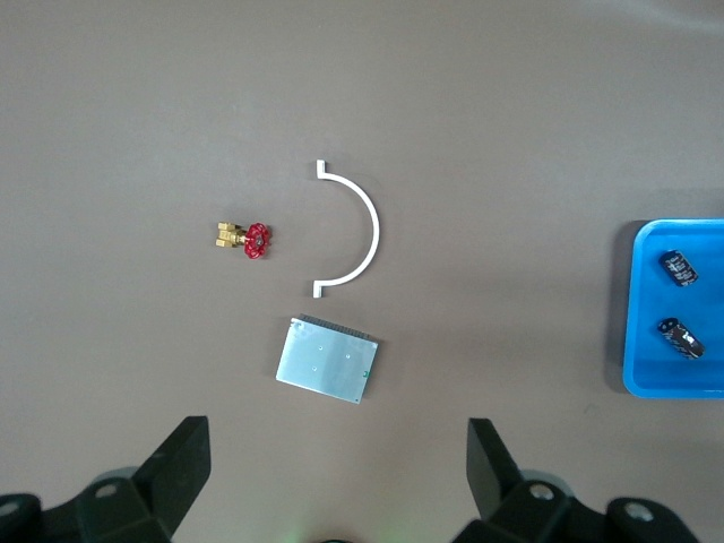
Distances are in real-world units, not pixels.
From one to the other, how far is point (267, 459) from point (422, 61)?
2.131 feet

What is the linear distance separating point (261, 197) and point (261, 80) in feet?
0.54

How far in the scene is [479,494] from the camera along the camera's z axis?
0.13m

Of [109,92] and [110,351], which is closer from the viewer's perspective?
[109,92]

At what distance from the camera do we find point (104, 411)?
0.70 meters

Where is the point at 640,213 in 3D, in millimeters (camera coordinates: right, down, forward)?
(402, -92, 635)

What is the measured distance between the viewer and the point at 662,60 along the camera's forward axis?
0.60 m

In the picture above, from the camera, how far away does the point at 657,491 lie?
69.3 centimetres

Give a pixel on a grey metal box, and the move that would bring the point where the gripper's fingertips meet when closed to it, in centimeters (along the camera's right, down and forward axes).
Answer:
[327, 362], offset (-4.5, 6.4, 47.8)

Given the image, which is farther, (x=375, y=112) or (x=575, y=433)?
(x=575, y=433)

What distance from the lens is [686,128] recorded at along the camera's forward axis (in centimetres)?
61.7

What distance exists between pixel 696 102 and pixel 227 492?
920 mm

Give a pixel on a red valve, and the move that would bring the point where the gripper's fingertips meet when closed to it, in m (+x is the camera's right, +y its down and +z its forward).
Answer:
[249, 239], offset (-0.152, -0.114, 0.450)

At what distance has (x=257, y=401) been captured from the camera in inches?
27.16

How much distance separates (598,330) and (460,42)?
0.47 meters

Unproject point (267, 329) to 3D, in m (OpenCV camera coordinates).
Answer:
(-0.151, 0.082, 0.674)

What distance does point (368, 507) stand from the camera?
710 millimetres

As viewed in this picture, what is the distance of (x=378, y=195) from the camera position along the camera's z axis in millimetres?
641
